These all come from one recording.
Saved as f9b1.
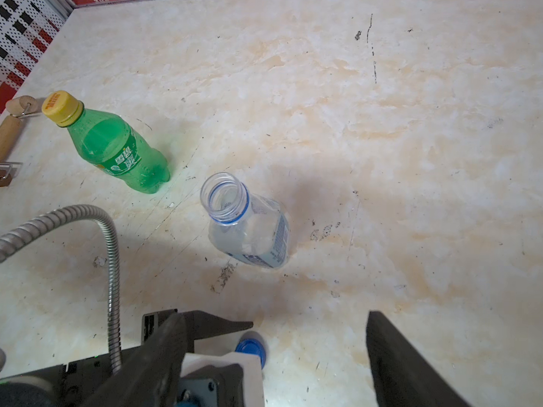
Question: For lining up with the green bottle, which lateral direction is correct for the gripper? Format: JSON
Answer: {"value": "left"}

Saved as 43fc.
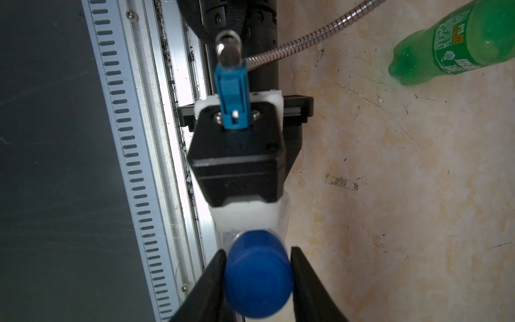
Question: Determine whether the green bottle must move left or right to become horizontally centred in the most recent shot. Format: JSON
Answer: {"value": "left"}

